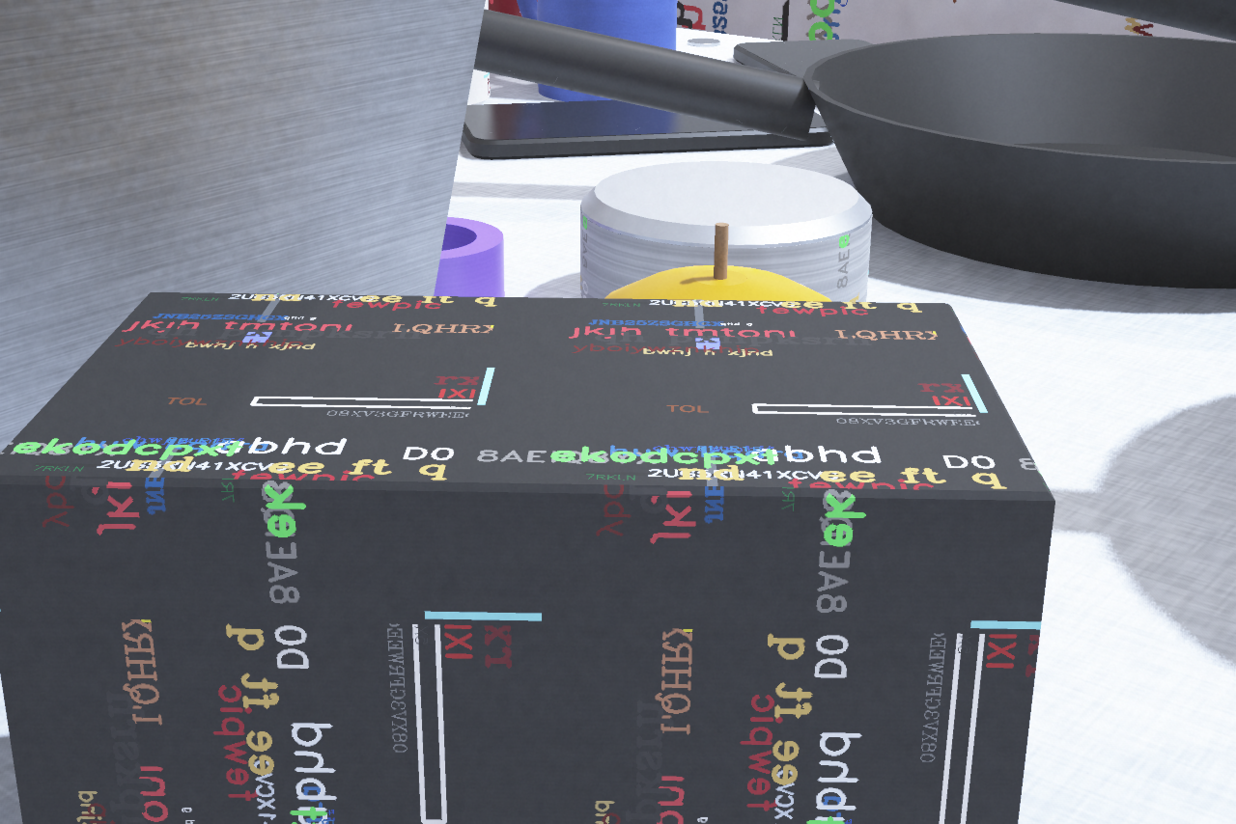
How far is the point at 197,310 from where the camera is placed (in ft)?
0.815

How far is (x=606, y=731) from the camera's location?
20.2cm

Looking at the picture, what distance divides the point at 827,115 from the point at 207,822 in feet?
1.359

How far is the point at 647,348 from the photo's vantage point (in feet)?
0.767

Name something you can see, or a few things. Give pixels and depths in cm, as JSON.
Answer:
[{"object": "phone", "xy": [608, 131], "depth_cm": 68.3}]

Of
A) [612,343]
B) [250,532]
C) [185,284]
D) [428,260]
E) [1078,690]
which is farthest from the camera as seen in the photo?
[428,260]

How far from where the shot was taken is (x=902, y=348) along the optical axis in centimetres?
23.5

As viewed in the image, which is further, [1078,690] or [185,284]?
[185,284]

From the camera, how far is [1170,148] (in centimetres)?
68.1

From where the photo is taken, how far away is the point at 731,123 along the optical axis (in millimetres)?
601

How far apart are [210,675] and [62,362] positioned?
0.124 meters

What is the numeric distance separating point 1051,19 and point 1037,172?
536 mm

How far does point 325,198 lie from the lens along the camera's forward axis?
0.341 m

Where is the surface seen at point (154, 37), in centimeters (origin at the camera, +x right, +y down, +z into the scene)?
(-8.0, -6.5, 28.6)

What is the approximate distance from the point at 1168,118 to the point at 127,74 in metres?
0.510

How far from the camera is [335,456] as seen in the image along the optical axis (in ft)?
0.647

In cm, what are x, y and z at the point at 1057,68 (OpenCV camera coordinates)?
(18.4, -14.4, 69.4)

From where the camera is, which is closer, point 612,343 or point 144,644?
point 144,644
